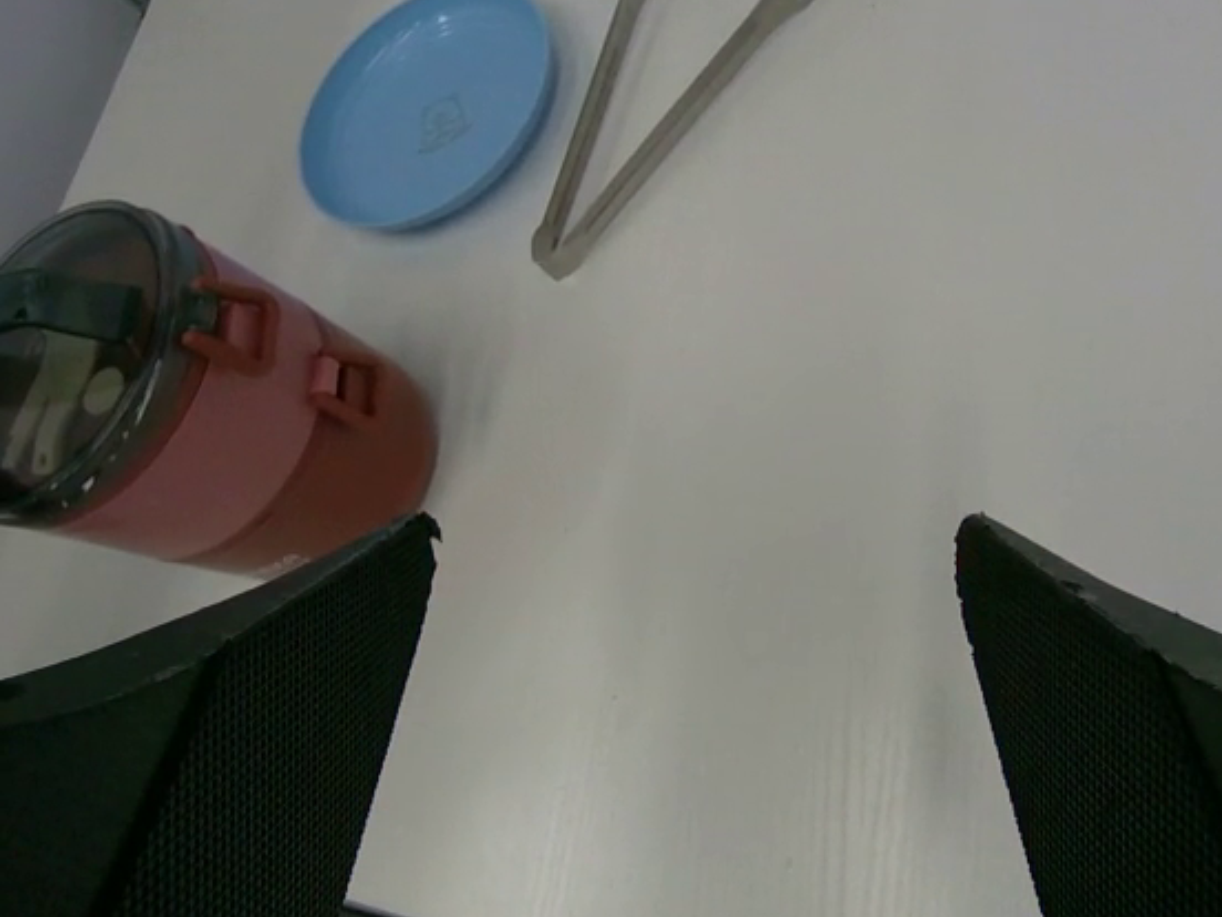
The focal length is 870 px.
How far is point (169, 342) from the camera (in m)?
0.33
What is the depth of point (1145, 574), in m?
0.35
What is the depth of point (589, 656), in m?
0.42
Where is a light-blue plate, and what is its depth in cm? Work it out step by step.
Position in the image: (430, 105)
Edge pixels: (325, 210), (534, 2)
Apparent size = √((534 − 325)² + (210 − 2)²) = 295 px
Actual size ≈ 19.8 cm
Depth = focal length × actual size / apparent size = 870 × 19.8 / 295 = 58.4 cm
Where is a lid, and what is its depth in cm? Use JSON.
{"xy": [96, 359], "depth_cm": 36.0}
